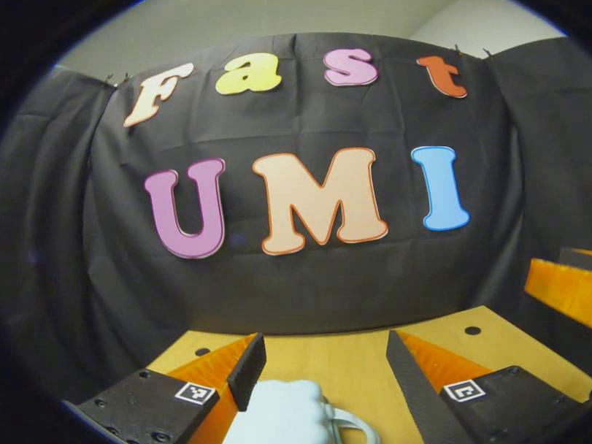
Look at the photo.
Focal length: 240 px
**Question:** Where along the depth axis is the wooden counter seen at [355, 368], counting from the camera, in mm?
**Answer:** Approx. 480 millimeters

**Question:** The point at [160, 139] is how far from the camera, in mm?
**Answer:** Approx. 659 millimeters

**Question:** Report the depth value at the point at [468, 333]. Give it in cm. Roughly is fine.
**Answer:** Approx. 49 centimeters

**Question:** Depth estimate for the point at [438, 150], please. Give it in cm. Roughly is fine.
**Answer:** Approx. 63 centimeters

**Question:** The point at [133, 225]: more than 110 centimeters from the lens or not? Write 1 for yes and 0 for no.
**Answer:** 0

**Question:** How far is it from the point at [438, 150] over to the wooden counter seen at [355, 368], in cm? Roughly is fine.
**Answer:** Approx. 78 centimeters

